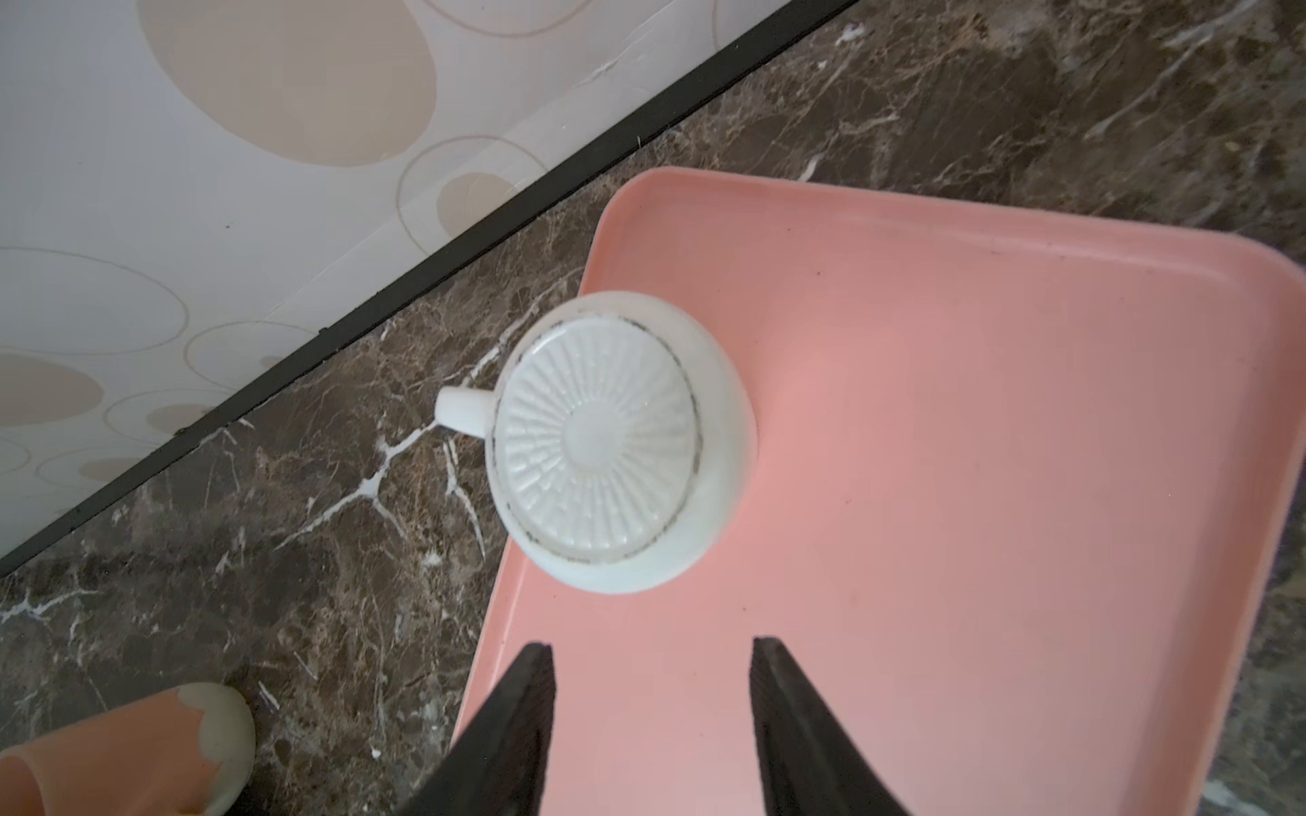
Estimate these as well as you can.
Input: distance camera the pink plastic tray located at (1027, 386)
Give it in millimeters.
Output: 175 millimeters
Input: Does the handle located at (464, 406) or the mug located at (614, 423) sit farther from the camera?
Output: the handle
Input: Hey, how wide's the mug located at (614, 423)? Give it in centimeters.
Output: 8.8 centimeters
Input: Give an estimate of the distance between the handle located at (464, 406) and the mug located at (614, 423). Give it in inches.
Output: 2.7 inches
